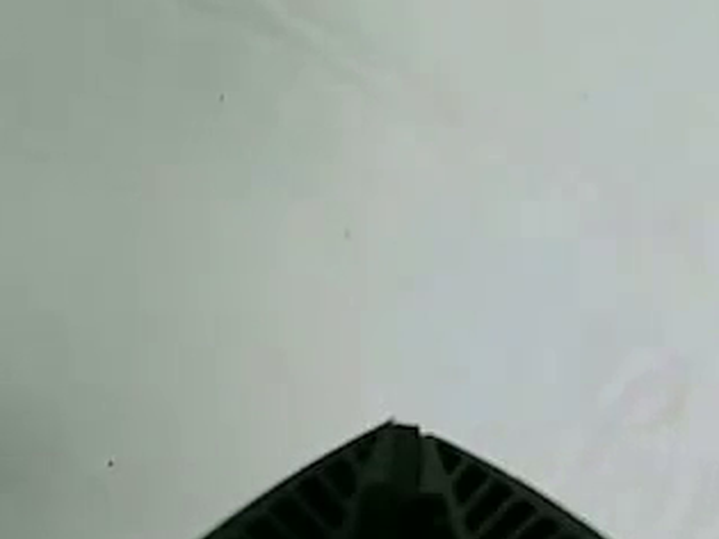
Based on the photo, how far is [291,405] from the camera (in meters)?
0.23

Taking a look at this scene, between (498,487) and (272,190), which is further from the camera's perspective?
(272,190)

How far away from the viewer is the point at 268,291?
233 millimetres

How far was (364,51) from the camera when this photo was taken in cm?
23.3

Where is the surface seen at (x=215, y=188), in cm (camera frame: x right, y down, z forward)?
(-3.2, -1.8, 23.6)

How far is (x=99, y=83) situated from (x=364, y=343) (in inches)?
3.31

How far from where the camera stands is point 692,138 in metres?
0.22

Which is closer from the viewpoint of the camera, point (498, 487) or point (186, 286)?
point (498, 487)

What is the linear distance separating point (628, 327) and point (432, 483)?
110mm

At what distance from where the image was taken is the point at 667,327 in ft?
0.71

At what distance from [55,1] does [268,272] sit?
79 mm

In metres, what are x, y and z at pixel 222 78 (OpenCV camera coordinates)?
(-0.030, -0.043, 0.238)

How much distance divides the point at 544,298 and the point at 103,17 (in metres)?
0.12

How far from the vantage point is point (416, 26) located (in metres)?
0.23

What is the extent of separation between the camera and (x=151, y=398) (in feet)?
0.77

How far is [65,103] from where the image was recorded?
0.798 ft

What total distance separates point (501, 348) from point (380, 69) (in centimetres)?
6.7

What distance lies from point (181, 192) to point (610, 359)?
0.10m

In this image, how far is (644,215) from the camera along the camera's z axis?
0.22 meters

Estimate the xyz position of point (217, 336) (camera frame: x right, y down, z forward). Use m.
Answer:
(-0.031, 0.015, 0.234)
